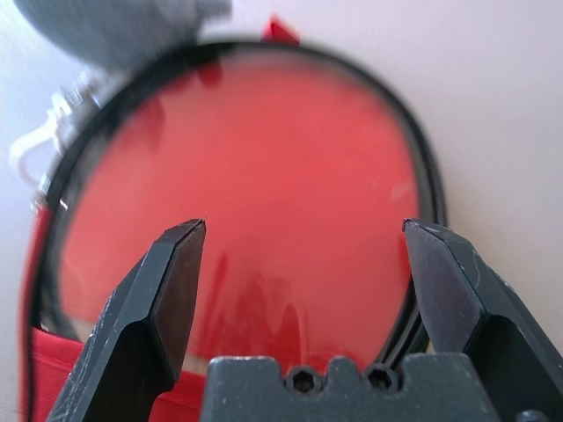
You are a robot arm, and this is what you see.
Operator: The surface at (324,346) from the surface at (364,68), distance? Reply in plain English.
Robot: The Euclidean distance from the surface at (324,346) to the surface at (364,68) measures 0.141 m.
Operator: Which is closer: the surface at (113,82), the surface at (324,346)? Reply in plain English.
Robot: Depth-wise, of the surface at (113,82) and the surface at (324,346), the nearer is the surface at (324,346).
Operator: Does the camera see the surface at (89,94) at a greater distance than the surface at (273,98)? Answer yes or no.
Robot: yes
